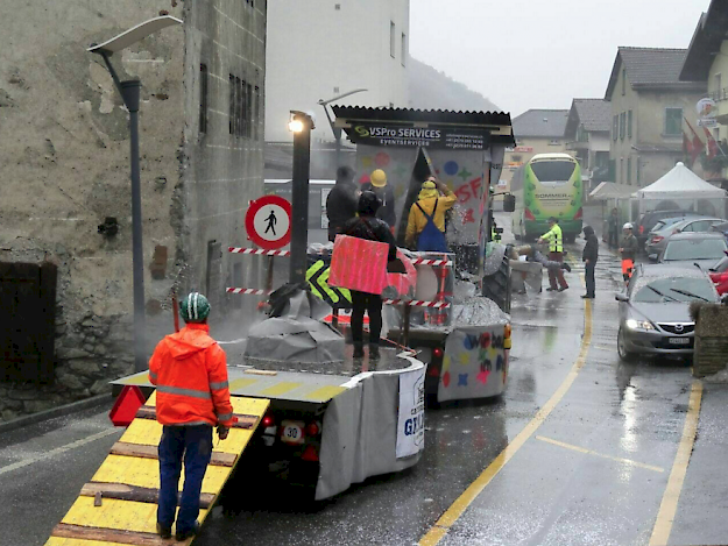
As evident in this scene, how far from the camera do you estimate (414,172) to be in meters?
17.4

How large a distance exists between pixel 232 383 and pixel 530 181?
42.1 meters

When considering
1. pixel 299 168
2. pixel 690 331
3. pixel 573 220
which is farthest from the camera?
pixel 573 220

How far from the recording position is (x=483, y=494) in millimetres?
9589

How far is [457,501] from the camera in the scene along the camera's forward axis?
935 centimetres

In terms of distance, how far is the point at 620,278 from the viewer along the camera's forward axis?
32.5 meters

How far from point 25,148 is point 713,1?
44.9 metres

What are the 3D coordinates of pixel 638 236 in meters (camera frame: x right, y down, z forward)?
(10.54, -1.38, 44.09)

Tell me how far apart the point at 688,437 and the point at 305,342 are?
4.43 metres

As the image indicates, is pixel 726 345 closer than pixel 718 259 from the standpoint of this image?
Yes

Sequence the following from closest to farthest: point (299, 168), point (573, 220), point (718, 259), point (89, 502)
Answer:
point (89, 502)
point (299, 168)
point (718, 259)
point (573, 220)

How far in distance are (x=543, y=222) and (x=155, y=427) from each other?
41753 mm

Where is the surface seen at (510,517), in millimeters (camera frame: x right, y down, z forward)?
(1133, 1889, 8878)

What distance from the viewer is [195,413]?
24.6ft

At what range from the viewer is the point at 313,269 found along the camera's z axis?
13045mm

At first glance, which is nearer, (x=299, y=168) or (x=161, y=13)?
(x=299, y=168)

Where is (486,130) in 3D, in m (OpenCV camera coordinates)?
(1.85, -2.14, 17.35)

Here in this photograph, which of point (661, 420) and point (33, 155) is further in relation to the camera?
point (33, 155)

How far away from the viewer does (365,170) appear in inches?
694

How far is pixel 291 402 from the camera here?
28.1ft

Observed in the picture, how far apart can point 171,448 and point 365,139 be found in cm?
1054

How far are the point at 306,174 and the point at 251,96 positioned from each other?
1041cm

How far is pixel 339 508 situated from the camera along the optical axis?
29.8 feet
